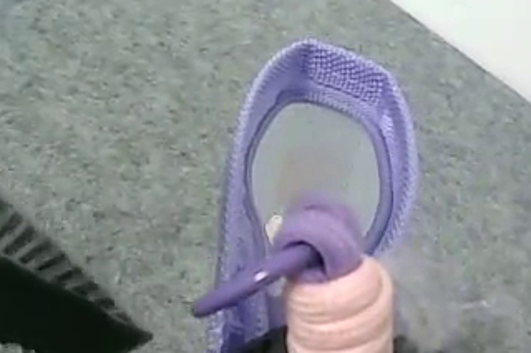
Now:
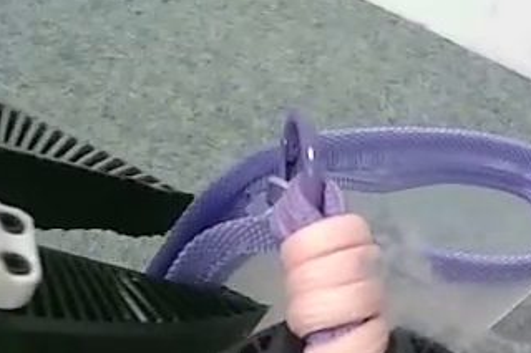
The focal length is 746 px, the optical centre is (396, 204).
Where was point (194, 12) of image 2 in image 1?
out of view
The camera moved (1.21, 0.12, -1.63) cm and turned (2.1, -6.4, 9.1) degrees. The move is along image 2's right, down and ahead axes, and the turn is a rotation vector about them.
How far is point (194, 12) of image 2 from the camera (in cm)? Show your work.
Match in image 1: out of view, so can't triangulate
Depth ≈ 55.8 cm
